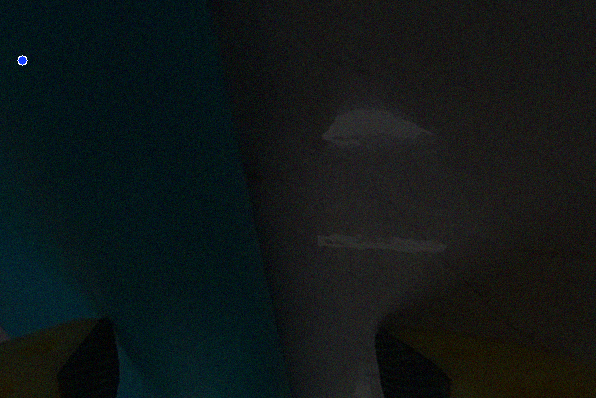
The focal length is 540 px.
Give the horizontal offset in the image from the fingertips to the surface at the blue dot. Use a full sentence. To be in line with the surface at the blue dot, the fingertips should slide 2.8cm to the left.
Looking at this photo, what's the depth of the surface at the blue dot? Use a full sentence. The surface at the blue dot sits 6.3cm from the camera.
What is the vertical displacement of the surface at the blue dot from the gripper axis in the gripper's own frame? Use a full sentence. From the hand camera's perspective, the surface at the blue dot is offset from the gripper centerline by 5.3cm up.
